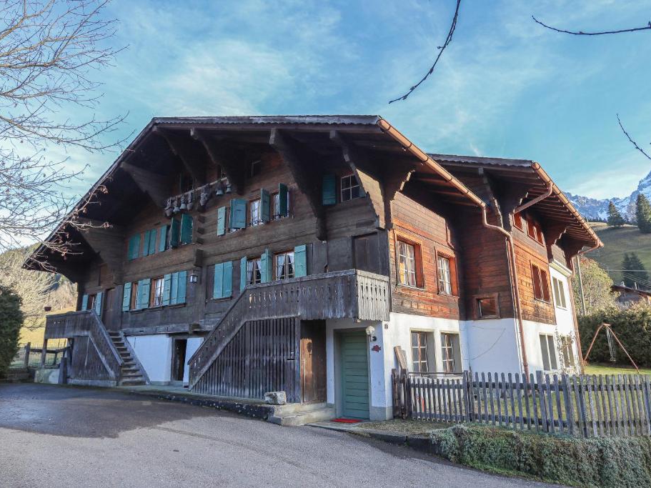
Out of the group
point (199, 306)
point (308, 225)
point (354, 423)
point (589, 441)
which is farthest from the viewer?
point (199, 306)

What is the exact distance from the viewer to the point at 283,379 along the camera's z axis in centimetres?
1160

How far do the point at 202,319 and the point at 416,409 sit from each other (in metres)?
8.94

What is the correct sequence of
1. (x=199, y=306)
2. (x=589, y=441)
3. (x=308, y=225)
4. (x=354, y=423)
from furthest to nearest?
(x=199, y=306) → (x=308, y=225) → (x=354, y=423) → (x=589, y=441)

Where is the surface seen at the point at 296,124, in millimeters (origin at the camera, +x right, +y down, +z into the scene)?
(-770, -3233, 12467)

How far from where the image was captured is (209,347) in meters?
13.8

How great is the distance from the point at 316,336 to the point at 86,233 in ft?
44.3

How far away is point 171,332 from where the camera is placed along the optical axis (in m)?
17.7

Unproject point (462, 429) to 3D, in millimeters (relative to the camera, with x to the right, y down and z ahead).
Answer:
(2654, 3576, 8876)

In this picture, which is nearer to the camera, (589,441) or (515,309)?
(589,441)

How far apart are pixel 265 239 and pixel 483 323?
25.5 feet

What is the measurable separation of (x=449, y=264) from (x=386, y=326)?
16.0 ft

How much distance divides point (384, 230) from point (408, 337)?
3017 millimetres

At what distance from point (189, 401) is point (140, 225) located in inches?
438

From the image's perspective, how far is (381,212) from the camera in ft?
41.0

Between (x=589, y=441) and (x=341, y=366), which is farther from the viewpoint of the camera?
(x=341, y=366)

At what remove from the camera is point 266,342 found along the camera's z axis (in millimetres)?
12132

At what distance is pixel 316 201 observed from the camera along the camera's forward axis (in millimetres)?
13800

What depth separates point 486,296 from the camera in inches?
603

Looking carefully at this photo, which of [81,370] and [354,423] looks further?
[81,370]

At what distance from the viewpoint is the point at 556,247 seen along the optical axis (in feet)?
74.5

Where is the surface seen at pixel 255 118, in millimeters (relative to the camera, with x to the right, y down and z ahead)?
(-2051, -3673, 13526)

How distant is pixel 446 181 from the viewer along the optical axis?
13.3 metres
